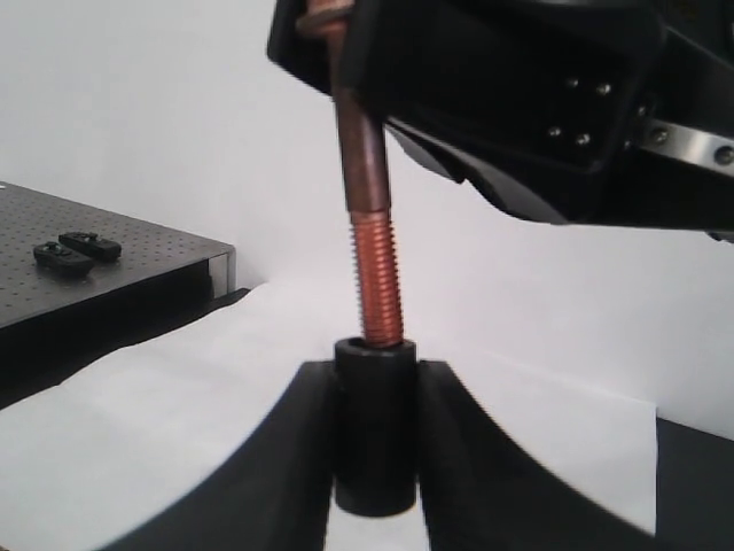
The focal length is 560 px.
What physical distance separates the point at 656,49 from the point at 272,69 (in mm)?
737

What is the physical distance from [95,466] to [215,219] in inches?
19.08

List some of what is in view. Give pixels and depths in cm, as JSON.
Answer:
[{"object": "black sleeve", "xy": [374, 442], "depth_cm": 10.8}, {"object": "copper bolt", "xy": [374, 270], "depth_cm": 11.0}]

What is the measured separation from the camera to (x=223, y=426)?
0.560 meters

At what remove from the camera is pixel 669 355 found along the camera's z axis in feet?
2.163

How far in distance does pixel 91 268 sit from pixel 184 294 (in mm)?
133

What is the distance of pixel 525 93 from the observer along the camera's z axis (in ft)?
0.386

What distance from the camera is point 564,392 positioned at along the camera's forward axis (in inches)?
27.09

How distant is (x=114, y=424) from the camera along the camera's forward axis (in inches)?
21.55

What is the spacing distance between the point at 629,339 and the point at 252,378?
0.443 meters

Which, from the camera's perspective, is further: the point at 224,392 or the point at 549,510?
the point at 224,392

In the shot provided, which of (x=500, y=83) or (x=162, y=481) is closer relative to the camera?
(x=500, y=83)

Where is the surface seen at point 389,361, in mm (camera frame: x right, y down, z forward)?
(4, 21, 107)

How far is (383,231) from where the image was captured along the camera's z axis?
4.34 inches

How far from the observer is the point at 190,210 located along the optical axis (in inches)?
36.66

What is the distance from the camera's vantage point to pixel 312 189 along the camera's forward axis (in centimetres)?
81.8

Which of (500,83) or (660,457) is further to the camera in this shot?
(660,457)

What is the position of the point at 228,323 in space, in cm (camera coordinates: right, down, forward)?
(-18.9, 9.8, 77.0)
